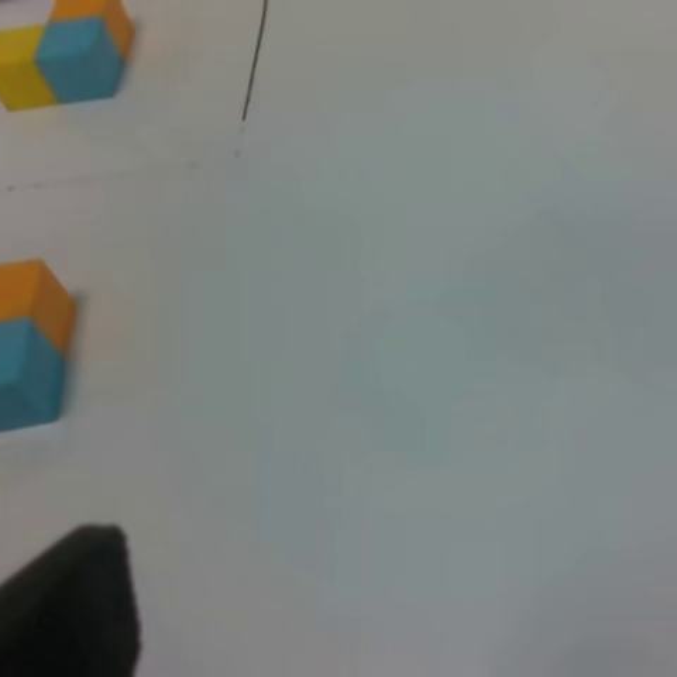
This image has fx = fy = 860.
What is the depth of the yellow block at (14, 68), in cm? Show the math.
True span ≈ 4.8 cm
Endpoints: (9, 30), (21, 108)
Apparent span = √((21 − 9)² + (108 − 30)²) = 79 px
Distance = focal length × true span / apparent span = 860 × 4.8 / 79 = 52.3 cm
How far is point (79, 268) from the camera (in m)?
0.436
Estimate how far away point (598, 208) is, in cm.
43.1
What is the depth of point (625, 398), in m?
0.362
